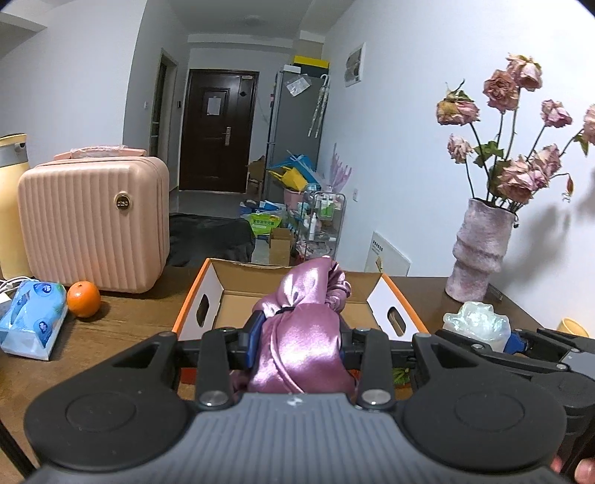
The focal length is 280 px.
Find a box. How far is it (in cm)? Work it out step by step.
Pixel: (282, 237)
Opposite edges: (269, 246), (291, 248)
Span in the image = sqrt((291 - 269)^2 + (248 - 246)^2) = 22 px
Physical span ≈ 17.6 cm
Depth = focal length * physical span / span in the image = 280 * 17.6 / 22 = 224.0 cm
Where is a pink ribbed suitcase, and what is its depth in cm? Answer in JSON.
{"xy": [96, 222], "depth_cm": 36.6}
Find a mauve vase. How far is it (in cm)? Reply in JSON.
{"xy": [480, 247], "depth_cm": 51.2}
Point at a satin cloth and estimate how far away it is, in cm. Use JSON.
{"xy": [298, 358], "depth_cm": 10.3}
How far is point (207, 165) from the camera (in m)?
4.422
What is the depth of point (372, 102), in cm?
162.8
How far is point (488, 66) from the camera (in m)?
0.639
